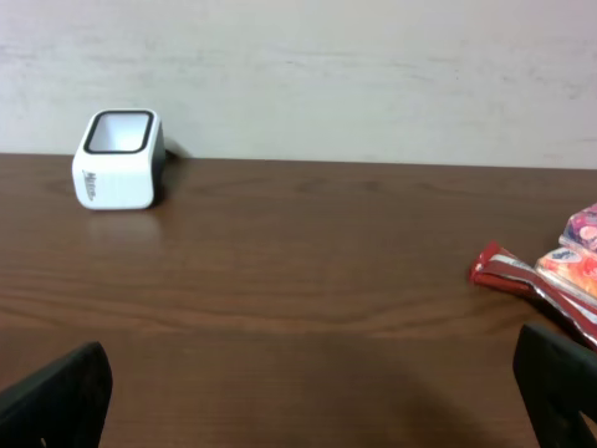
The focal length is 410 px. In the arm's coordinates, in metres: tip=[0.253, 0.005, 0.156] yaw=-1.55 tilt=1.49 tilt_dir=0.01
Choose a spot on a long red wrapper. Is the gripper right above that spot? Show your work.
Long red wrapper: at (501, 273)
Spot straight below the gripper: below the picture
Offset right in the picture ≈ 0.183 m
Offset up in the picture ≈ 0.226 m
Picture right, in the arm's axes = (cos(yaw), sin(yaw)) = (cos(-1.55), sin(-1.55)) = (0.021, -1.000)
Picture up, in the arm's axes = (-sin(yaw), cos(yaw)) = (1.000, 0.021)
Move = offset right · picture right + offset up · picture up = 0.183 · (0.021, -1.000) + 0.226 · (1.000, 0.021) = (0.230, -0.178) m
Goal = tip + move = (0.253, 0.005) + (0.230, -0.178) = (0.483, -0.173) m
Length of the move = √(0.230² + (-0.178)²) = 0.291 m
Lined up (within 0.02 m)? 0.291 ≥ 0.02, so no
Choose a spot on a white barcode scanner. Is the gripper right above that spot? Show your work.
White barcode scanner: at (121, 154)
Spot straight below the gripper: below the picture
Offset right in the picture ≈ -0.202 m
Offset up in the picture ≈ 0.366 m
Picture right, in the arm's axes = (cos(yaw), sin(yaw)) = (cos(-1.55), sin(-1.55)) = (0.021, -1.000)
Picture up, in the arm's axes = (-sin(yaw), cos(yaw)) = (1.000, 0.021)
Move = offset right · picture right + offset up · picture up = -0.202 · (0.021, -1.000) + 0.366 · (1.000, 0.021) = (0.362, 0.210) m
Goal = tip + move = (0.253, 0.005) + (0.362, 0.210) = (0.615, 0.215) m
Length of the move = √(0.362² + 0.210²) = 0.419 m
Lined up (within 0.02 m)? 0.419 ≥ 0.02, so no
